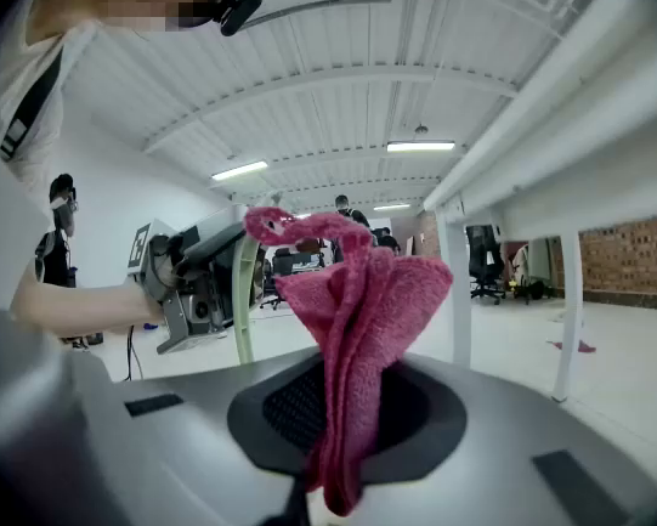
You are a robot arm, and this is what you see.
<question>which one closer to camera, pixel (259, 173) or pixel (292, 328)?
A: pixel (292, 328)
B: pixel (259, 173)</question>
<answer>A: pixel (292, 328)</answer>
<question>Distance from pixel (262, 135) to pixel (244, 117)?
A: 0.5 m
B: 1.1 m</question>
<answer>A: 0.5 m</answer>
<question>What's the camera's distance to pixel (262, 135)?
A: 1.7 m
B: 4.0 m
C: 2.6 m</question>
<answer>C: 2.6 m</answer>
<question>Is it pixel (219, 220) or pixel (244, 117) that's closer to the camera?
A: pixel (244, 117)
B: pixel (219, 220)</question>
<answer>B: pixel (219, 220)</answer>
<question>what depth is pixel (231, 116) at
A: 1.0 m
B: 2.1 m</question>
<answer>B: 2.1 m</answer>
